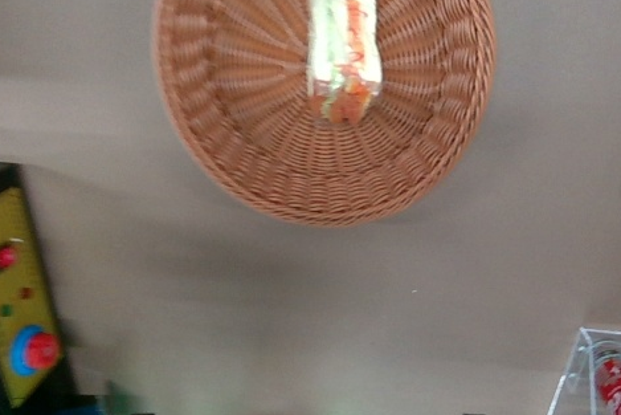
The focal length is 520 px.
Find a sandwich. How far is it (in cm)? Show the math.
Position in the image: (344, 32)
Endpoints: (310, 30), (375, 30)
Size in pixels = 375 - 310 = 65 px
True size ≈ 5.0 cm
Depth = focal length × true size / size in pixels = 520 × 5.0 / 65 = 40.0 cm
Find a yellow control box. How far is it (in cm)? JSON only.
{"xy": [8, 292], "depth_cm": 54.5}
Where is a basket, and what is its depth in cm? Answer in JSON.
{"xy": [231, 131], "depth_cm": 50.6}
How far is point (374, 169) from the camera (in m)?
0.526
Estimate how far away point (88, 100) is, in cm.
52.1
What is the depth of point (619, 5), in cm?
45.4
